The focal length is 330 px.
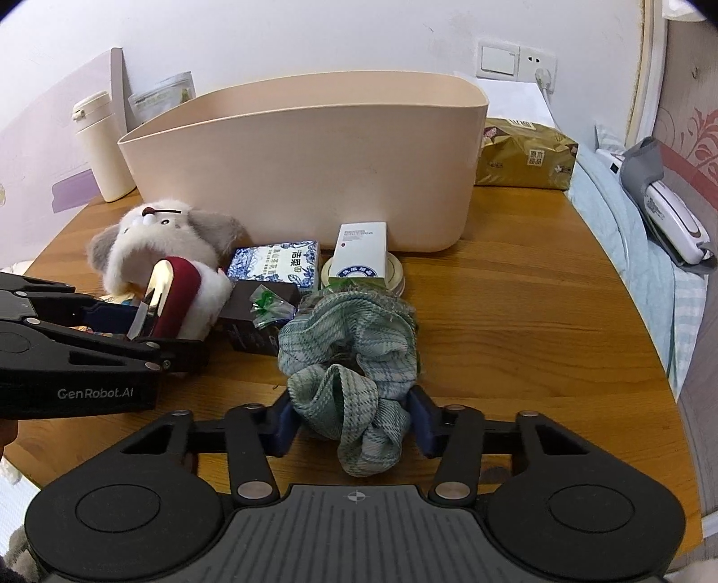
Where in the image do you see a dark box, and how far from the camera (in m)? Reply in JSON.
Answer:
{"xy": [256, 323], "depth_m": 0.169}

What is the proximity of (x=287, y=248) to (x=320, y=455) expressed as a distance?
143mm

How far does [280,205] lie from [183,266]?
0.080 meters

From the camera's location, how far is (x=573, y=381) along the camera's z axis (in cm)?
16.8

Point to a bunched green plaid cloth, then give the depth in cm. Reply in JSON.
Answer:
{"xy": [350, 354], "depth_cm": 13.3}

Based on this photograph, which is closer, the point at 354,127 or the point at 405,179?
the point at 354,127

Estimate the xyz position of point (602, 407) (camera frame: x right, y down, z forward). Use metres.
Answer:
(0.146, 0.055, 0.154)

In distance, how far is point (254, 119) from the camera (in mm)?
166

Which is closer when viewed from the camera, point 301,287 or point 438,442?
point 438,442

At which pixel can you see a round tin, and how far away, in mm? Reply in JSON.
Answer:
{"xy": [395, 274], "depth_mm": 209}

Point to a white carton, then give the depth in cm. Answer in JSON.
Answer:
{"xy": [359, 256], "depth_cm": 19.6}

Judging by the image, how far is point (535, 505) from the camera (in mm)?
48

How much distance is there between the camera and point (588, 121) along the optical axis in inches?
20.23

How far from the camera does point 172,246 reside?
19.3 centimetres

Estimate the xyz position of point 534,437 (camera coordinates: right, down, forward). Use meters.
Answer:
(0.046, 0.032, 0.074)

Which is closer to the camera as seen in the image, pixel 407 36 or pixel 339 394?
pixel 339 394

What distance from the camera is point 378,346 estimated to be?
0.129m

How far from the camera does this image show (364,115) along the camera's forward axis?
0.162 m

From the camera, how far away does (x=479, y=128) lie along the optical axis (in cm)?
17.1

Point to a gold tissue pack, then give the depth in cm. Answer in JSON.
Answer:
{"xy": [525, 157], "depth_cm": 30.0}

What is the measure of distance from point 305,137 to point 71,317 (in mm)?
177

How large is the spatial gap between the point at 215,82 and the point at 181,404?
705mm

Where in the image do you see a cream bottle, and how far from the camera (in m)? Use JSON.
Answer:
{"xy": [101, 148], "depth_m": 0.337}
